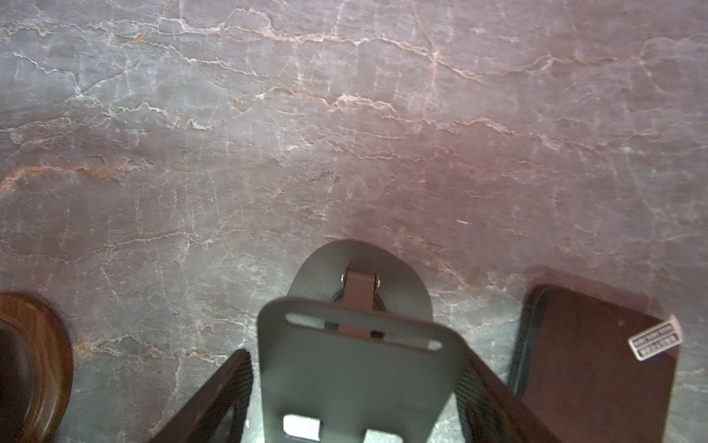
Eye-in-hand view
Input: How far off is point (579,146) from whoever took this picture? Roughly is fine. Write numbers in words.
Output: Seventeen centimetres
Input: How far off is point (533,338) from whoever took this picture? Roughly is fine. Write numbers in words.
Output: Fifteen centimetres
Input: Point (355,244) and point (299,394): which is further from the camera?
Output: Point (355,244)
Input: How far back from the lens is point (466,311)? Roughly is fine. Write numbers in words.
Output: Sixteen centimetres
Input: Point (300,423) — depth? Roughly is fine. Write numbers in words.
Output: Ten centimetres
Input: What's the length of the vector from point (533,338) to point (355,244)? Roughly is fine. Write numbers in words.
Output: Ten centimetres
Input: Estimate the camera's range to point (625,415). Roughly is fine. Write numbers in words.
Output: Fifteen centimetres
